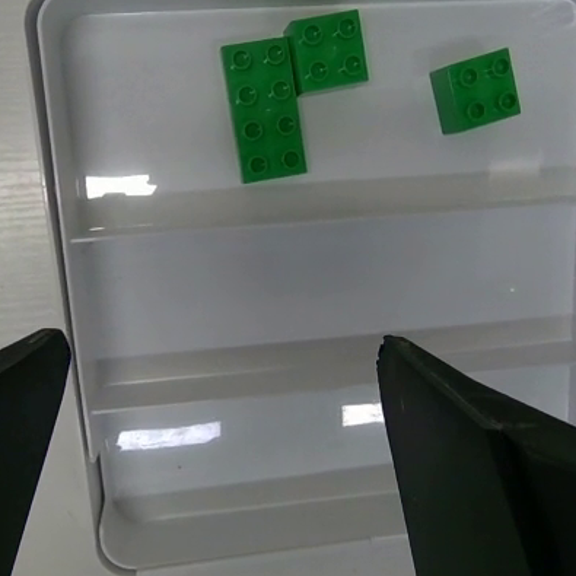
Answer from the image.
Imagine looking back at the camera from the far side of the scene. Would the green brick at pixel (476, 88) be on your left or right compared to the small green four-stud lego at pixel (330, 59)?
left
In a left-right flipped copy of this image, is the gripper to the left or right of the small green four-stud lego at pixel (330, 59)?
right
